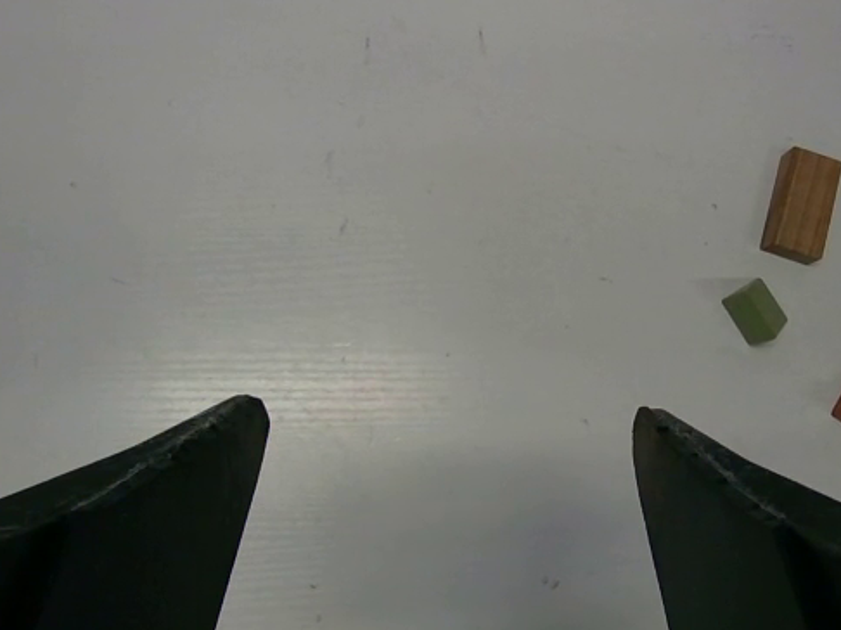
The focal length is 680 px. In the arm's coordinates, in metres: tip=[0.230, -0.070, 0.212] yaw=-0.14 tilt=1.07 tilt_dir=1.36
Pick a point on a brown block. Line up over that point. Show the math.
Brown block: at (808, 179)
Where the gripper would land: (417, 447)
Gap right in the picture ~ 0.213 m
Gap up in the picture ~ 0.147 m
Picture right, in the arm's axes = (cos(yaw), sin(yaw)) = (cos(-0.14), sin(-0.14)) = (0.990, -0.140)
Picture up, in the arm's axes = (-sin(yaw), cos(yaw)) = (0.140, 0.990)
Move = gap right * picture right + gap up * picture up = 0.213 * (0.990, -0.140) + 0.147 * (0.140, 0.990) = (0.231, 0.116) m
Target = tip + move = (0.230, -0.070) + (0.231, 0.116) = (0.461, 0.046) m
Distance to move = sqrt(0.231**2 + 0.116**2) = 0.258 m
Lined up before moving (within 0.02 m)? 0.258 >= 0.02, so no
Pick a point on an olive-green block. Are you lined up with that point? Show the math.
Olive-green block: at (755, 310)
Where the gripper would land: (417, 447)
Gap right in the picture ~ 0.178 m
Gap up in the picture ~ 0.074 m
Picture right, in the arm's axes = (cos(yaw), sin(yaw)) = (cos(-0.14), sin(-0.14)) = (0.990, -0.140)
Picture up, in the arm's axes = (-sin(yaw), cos(yaw)) = (0.140, 0.990)
Move = gap right * picture right + gap up * picture up = 0.178 * (0.990, -0.140) + 0.074 * (0.140, 0.990) = (0.187, 0.048) m
Target = tip + move = (0.230, -0.070) + (0.187, 0.048) = (0.417, -0.022) m
Distance to move = sqrt(0.187**2 + 0.048**2) = 0.193 m
Lined up (within 0.02 m)? 0.193 >= 0.02, so no
